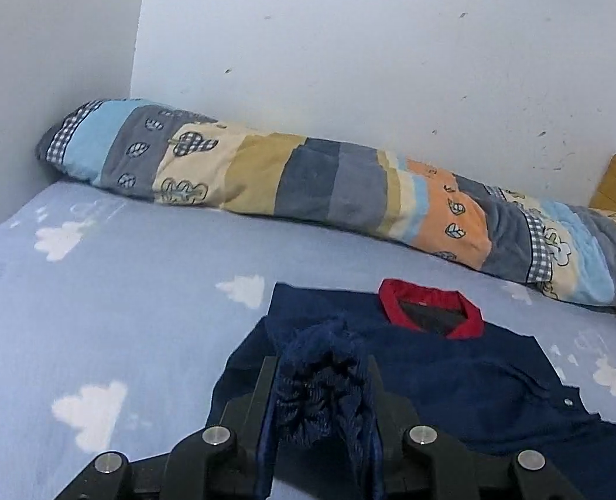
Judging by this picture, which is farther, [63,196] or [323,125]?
[323,125]

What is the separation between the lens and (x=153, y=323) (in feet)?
1.41

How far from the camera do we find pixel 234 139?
2.360 ft

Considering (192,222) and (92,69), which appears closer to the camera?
(192,222)

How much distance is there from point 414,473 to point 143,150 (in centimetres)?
74.2

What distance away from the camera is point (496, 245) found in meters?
0.70

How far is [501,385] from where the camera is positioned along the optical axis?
411 millimetres

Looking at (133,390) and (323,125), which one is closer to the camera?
(133,390)

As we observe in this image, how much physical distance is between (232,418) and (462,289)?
0.66m

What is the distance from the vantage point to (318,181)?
0.69 metres

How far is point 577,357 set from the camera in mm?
527

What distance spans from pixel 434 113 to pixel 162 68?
88.1 centimetres

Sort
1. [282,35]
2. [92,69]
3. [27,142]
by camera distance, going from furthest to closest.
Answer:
1. [282,35]
2. [92,69]
3. [27,142]

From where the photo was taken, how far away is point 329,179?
2.283 ft

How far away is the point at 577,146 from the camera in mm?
1038

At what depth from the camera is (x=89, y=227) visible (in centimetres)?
58.1

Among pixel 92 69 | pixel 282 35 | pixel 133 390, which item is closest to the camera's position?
pixel 133 390

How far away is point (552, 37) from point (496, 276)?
2.967ft

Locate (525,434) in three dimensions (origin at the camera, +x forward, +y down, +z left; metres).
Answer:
(0.355, 0.232, -0.278)

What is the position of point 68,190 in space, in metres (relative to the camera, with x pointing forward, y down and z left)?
(0.680, -0.143, 0.540)

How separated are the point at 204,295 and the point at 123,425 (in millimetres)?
232

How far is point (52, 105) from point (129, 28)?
0.40 meters

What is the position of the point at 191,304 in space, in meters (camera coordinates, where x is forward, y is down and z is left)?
(0.477, 0.073, 0.161)
